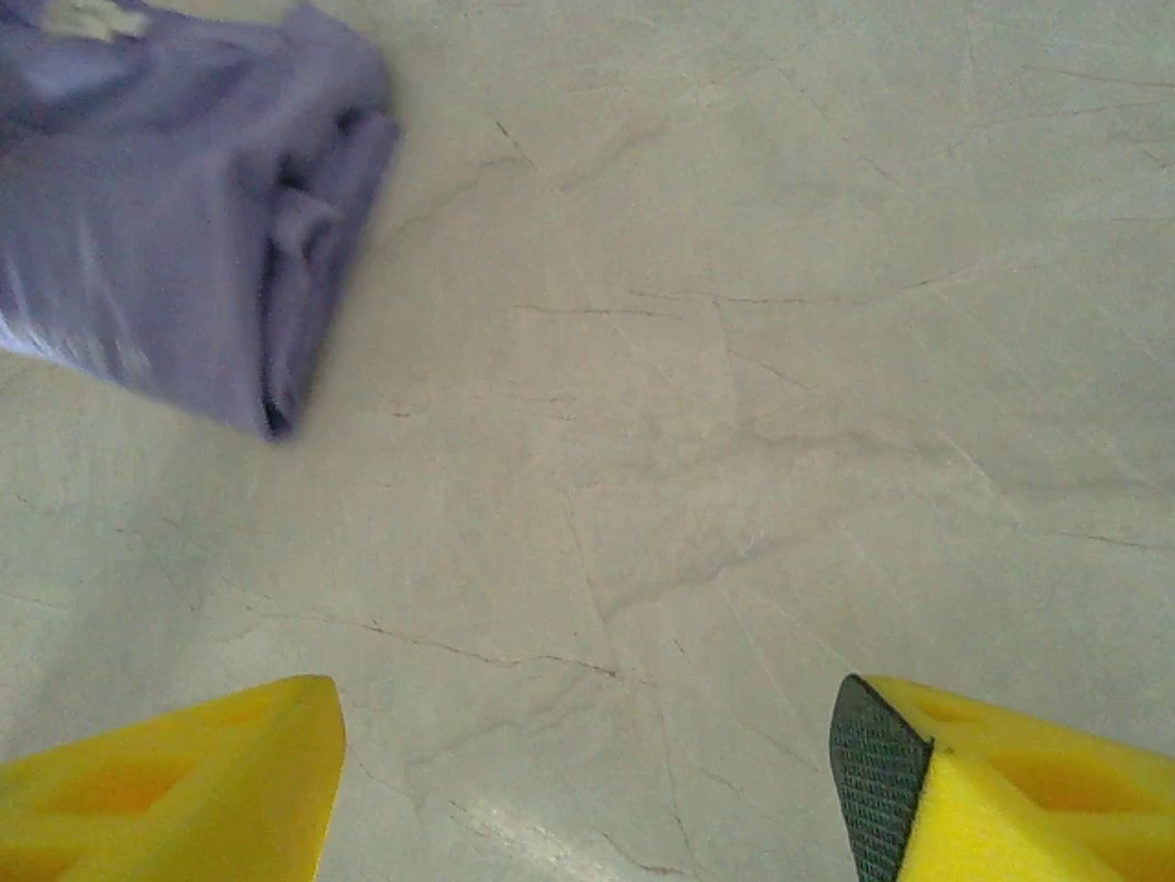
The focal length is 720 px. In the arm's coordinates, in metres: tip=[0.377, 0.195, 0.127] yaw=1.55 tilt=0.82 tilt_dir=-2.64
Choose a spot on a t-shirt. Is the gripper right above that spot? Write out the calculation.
T-shirt: at (184, 239)
Where the gripper would land: (791, 658)
Gap right in the picture ~ -0.208 m
Gap up in the picture ~ 0.155 m
Picture right, in the arm's axes = (cos(yaw), sin(yaw)) = (cos(1.55), sin(1.55)) = (0.021, 1.000)
Picture up, in the arm's axes = (-sin(yaw), cos(yaw)) = (-1.000, 0.021)
Move = gap right * picture right + gap up * picture up = -0.208 * (0.021, 1.000) + 0.155 * (-1.000, 0.021) = (-0.159, -0.205) m
Target = tip + move = (0.377, 0.195) + (-0.159, -0.205) = (0.218, -0.010) m
Length of the move = sqrt((-0.159)**2 + (-0.205)**2) = 0.259 m
Lined up (within 0.02 m)? 0.259 >= 0.02, so no
